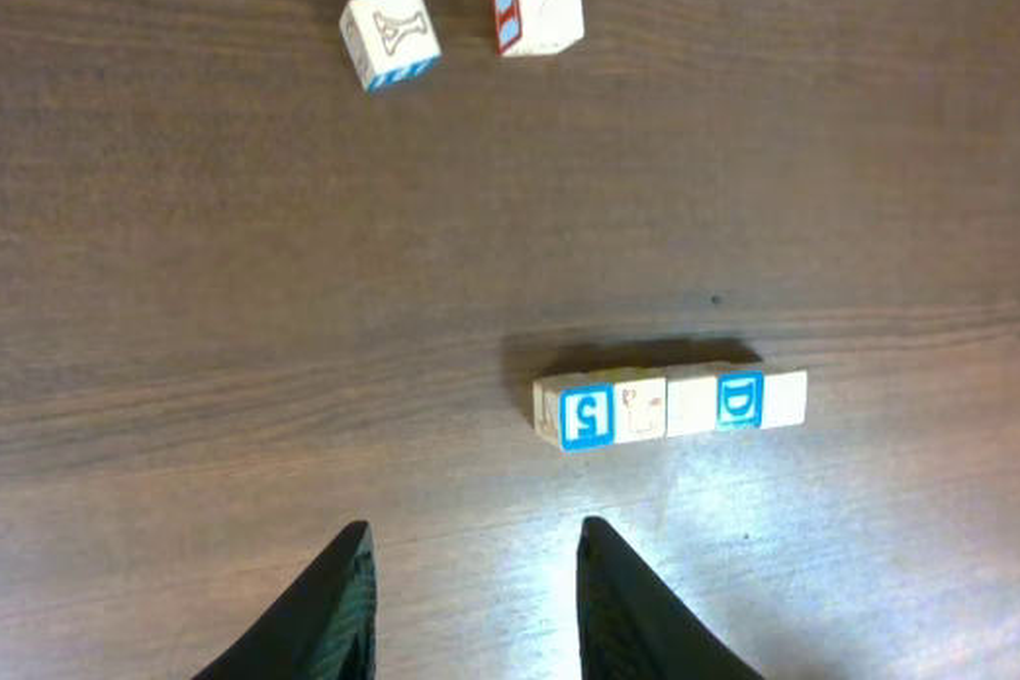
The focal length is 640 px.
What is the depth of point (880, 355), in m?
0.412
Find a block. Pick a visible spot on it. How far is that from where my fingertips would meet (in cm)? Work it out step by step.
Where the fingertips would meet: at (475, 553), depth ≈ 9.5 cm
Block: at (543, 20), depth ≈ 27.8 cm
Ahead = object depth - fingertip depth = 27.8 - 9.5 = 18.3 cm
Right of the fingertips ≈ 2.8 cm
Down from the fingertips ≈ -16.9 cm
Distance = √(ahead² + right² + down²) = √(18.3² + 2.8² + (-16.9)²) = 25.1 cm
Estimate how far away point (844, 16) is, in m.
0.370
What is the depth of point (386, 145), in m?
0.292
